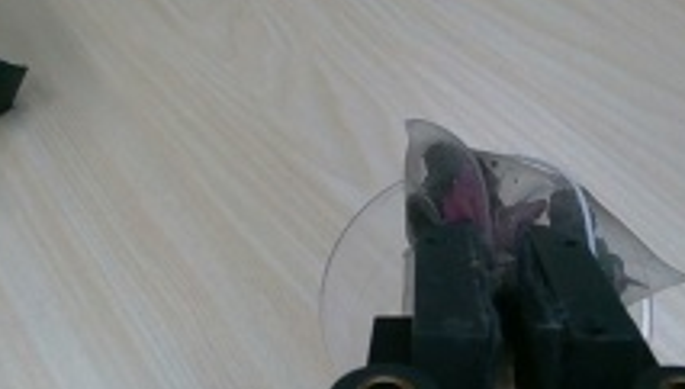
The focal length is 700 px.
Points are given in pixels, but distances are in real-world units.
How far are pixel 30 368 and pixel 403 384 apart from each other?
0.217 meters

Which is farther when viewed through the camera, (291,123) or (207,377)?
(291,123)

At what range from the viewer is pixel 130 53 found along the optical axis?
13.23 inches

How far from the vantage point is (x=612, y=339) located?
7.3 centimetres

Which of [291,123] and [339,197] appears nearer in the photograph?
[339,197]

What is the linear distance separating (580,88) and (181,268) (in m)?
0.180

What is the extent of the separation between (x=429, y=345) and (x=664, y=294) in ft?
0.634

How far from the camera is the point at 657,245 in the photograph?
24.9 centimetres

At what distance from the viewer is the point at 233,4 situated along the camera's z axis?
346mm

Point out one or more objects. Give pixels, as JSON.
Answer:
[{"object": "small see-through bag", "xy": [509, 213]}, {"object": "clear plastic cup", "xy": [374, 274]}]

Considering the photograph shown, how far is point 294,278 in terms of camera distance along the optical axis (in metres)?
0.260

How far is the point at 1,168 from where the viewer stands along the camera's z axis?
0.305m

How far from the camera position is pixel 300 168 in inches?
11.31

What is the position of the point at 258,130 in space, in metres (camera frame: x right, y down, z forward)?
(-0.034, -0.026, 0.301)

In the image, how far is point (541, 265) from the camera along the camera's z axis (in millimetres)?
92

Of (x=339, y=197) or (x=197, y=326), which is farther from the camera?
(x=339, y=197)

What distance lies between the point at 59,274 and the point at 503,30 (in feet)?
0.696

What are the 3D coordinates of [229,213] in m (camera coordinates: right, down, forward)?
(-0.042, 0.008, 0.279)
